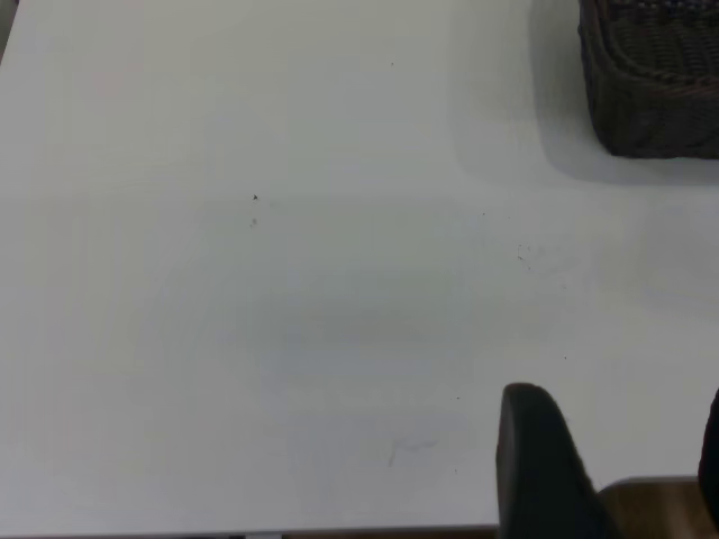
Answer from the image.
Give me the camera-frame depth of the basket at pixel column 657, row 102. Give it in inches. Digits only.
16.8
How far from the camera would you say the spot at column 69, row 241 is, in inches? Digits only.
18.8
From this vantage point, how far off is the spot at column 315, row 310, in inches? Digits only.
17.9
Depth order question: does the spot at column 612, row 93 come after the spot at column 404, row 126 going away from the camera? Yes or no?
no
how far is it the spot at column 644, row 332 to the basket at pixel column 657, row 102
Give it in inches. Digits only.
5.7
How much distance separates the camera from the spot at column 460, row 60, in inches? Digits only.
21.8
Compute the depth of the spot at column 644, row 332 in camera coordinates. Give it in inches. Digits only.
17.7
